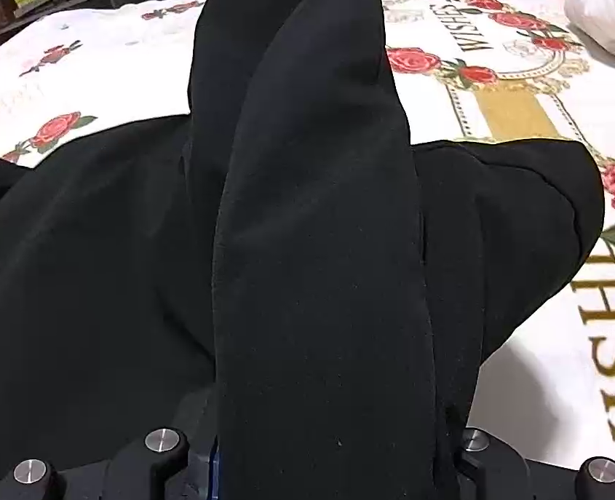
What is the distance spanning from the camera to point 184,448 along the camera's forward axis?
0.076 m

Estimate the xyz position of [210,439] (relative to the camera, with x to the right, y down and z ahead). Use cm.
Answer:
(-1.9, 3.7, 8.0)

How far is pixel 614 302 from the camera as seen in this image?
274 millimetres

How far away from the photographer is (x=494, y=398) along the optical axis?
0.802 feet

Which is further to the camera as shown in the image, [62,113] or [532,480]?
[62,113]

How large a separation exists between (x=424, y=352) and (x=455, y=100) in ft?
1.570

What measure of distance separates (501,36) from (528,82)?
0.173m

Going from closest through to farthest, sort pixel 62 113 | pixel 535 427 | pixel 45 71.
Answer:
pixel 535 427 < pixel 62 113 < pixel 45 71

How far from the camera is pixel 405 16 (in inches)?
28.23

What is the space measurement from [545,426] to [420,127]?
0.332 m

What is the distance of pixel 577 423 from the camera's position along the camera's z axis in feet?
0.719

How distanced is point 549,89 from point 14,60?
3.803ft

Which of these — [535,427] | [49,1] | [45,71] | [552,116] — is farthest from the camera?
[49,1]

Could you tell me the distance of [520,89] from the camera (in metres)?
0.494

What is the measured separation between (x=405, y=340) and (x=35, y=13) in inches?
85.59

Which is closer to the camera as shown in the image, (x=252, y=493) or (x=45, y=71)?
(x=252, y=493)

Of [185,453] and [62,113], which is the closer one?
[185,453]

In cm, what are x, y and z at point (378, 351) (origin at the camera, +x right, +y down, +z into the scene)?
(1.3, 1.8, 7.8)

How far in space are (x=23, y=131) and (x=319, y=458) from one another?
0.744 metres

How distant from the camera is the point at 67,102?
2.128 ft

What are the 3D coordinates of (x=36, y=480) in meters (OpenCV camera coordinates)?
(-0.049, 0.042, 0.062)

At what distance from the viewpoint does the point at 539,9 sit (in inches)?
28.92

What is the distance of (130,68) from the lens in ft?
2.321
